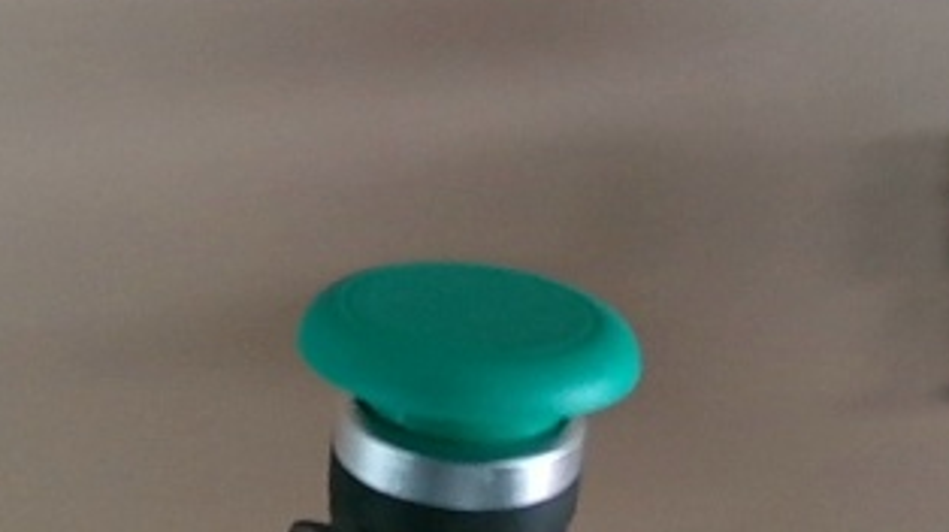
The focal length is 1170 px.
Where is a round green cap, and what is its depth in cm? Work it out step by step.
Pixel: (472, 355)
Edges: (300, 327), (630, 389)
Span in the image = √((630 - 300)² + (389 - 327)²) = 336 px
Physical span ≈ 4.0 cm
Distance = focal length · physical span / span in the image = 1170 · 4.0 / 336 = 13.9 cm
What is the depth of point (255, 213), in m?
0.322
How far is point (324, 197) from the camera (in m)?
0.321
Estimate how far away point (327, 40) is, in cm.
31.1
